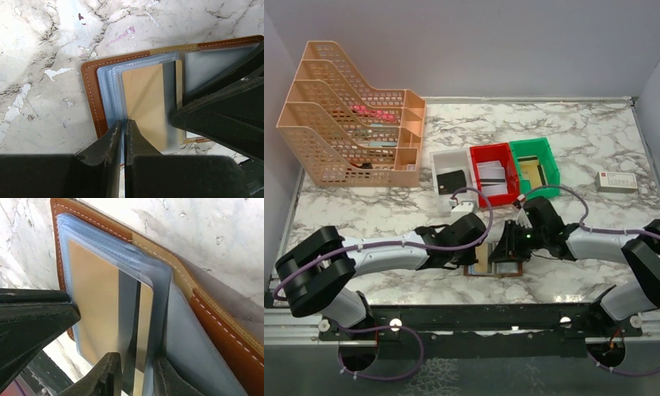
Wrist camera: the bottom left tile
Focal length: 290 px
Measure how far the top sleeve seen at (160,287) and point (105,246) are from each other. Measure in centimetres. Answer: 3.3
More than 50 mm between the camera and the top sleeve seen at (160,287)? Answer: Yep
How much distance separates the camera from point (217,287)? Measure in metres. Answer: 0.106
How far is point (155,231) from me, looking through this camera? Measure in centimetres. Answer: 11.9
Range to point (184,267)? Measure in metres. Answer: 0.111
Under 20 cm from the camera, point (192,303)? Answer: Yep
